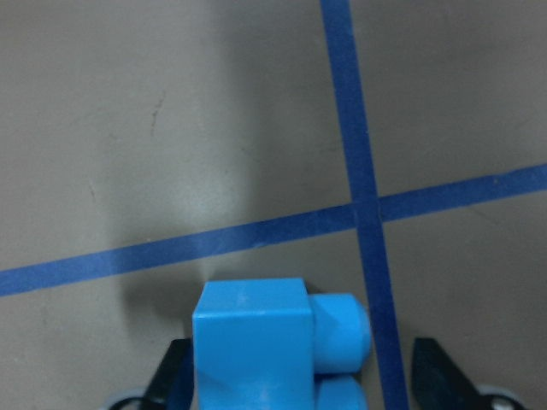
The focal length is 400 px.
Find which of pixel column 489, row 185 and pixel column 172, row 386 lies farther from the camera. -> Pixel column 489, row 185
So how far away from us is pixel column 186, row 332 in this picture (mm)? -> 164 mm
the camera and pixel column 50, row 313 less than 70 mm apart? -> No
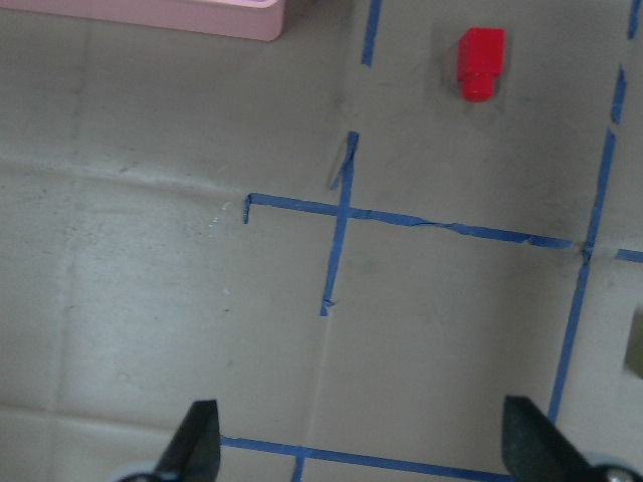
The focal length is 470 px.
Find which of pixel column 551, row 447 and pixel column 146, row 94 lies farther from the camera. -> Pixel column 146, row 94
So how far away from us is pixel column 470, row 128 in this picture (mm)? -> 429 mm
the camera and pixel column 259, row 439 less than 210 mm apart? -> No
